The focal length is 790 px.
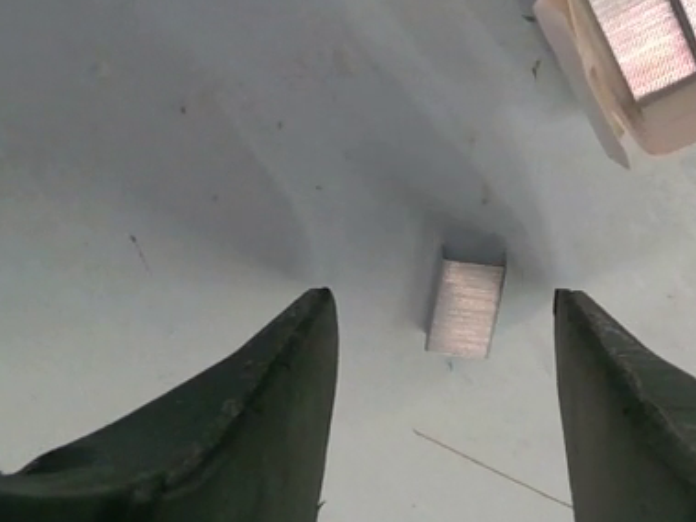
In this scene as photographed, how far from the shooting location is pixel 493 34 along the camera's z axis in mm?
129

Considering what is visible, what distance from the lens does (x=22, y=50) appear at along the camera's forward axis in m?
0.14

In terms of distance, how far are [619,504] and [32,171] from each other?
119 millimetres

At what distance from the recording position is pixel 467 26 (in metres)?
0.13

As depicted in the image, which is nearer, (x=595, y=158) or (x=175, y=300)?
(x=595, y=158)

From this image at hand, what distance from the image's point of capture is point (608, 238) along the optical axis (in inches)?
5.78

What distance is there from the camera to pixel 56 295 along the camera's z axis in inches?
6.67

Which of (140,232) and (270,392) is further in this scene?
(140,232)

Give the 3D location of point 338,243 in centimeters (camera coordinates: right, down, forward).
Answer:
(-0.1, -0.4, 15.5)

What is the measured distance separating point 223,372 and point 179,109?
59mm

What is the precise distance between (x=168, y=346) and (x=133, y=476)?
0.11 meters

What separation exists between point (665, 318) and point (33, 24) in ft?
0.42

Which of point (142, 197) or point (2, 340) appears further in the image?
point (2, 340)

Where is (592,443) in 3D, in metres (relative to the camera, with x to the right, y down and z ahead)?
(0.033, 0.025, 0.106)

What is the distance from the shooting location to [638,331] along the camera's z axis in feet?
0.52

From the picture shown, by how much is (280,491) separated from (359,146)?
0.214ft

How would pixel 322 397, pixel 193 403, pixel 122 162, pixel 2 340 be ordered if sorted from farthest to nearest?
pixel 2 340 → pixel 122 162 → pixel 322 397 → pixel 193 403

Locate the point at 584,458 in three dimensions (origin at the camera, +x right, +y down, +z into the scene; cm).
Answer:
(3.4, 2.8, 11.1)

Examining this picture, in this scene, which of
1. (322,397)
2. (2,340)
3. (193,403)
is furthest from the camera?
(2,340)

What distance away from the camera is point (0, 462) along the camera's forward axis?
0.649 feet

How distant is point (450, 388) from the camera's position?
17.1cm

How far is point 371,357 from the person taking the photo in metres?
0.17

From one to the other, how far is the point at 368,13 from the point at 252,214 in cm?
4.5
